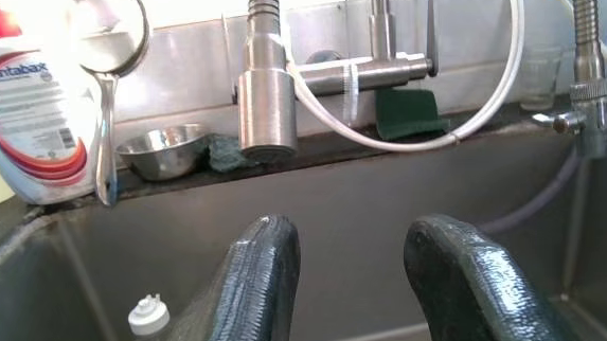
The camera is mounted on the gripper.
width of the small steel bowl at (166,154): 0.073m.
the white cap at (149,316) distance from lens: 0.324m.
measured depth of the sponge at (406,113): 0.428m.
